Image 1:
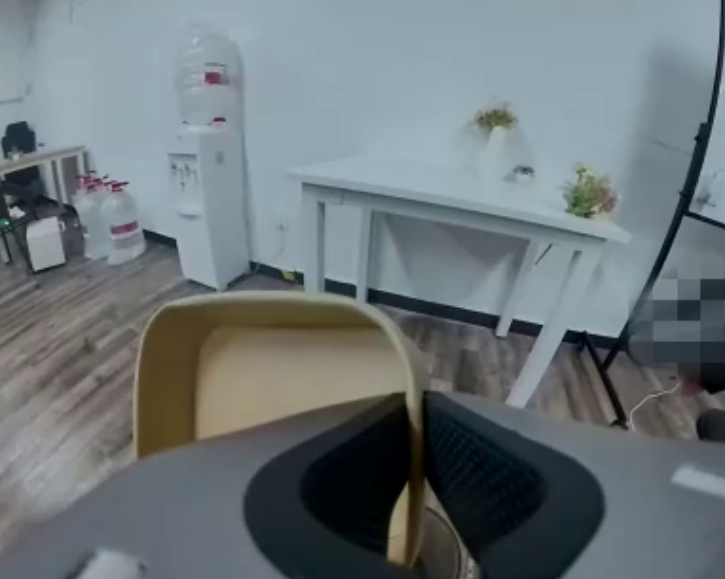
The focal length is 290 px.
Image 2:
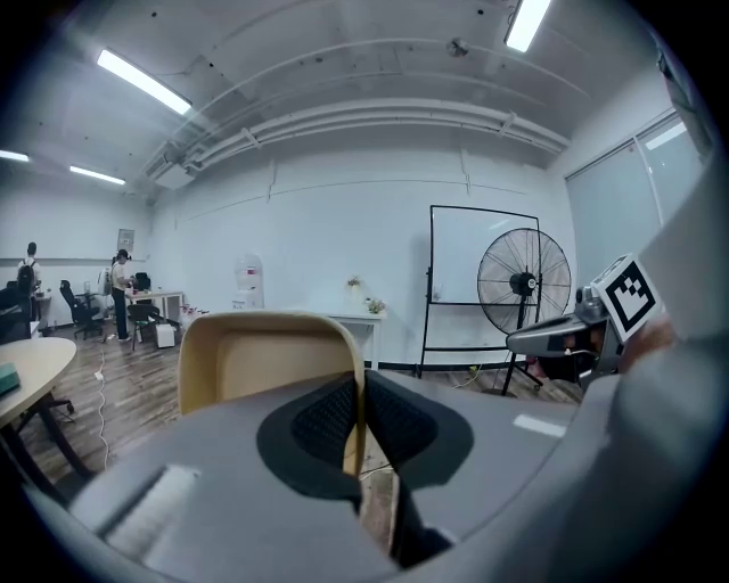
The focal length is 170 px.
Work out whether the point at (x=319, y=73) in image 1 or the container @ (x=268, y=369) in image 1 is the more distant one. The point at (x=319, y=73) in image 1
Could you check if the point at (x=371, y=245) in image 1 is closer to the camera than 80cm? No
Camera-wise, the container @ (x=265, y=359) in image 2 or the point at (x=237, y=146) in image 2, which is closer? The container @ (x=265, y=359) in image 2
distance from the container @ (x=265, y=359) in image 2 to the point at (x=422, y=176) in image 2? 228.2cm
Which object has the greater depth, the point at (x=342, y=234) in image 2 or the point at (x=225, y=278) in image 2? The point at (x=225, y=278) in image 2
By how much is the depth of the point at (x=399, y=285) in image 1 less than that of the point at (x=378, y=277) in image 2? 39.0cm
